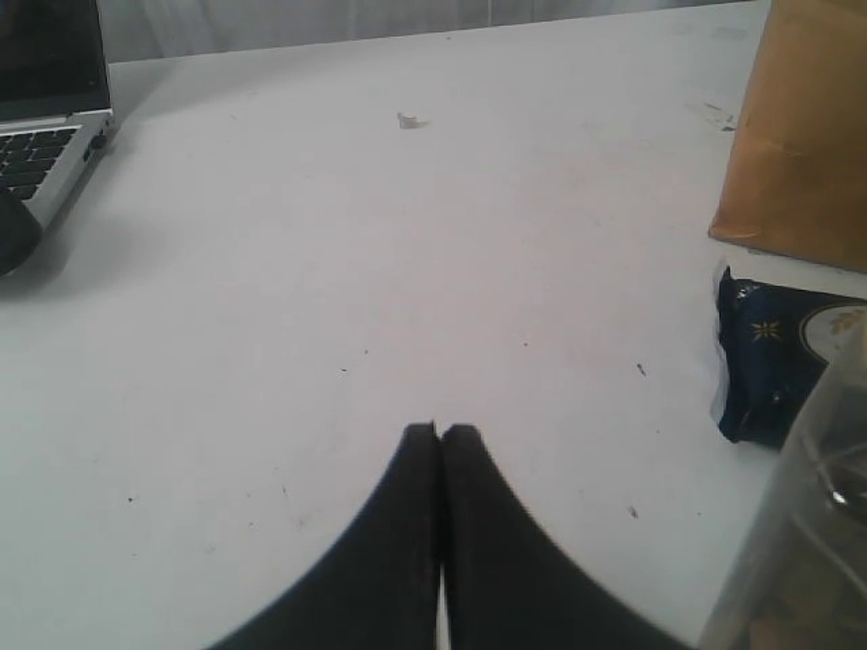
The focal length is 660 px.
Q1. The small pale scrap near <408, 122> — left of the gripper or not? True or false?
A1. True.

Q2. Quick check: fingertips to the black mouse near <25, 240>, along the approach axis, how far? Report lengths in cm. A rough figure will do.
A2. Estimated 28 cm.

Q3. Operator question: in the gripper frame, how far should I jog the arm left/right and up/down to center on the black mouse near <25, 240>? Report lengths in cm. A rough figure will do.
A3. Move 24 cm to the left and 4 cm down.

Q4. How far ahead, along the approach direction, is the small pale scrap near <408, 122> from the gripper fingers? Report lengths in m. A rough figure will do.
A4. It's 0.44 m.

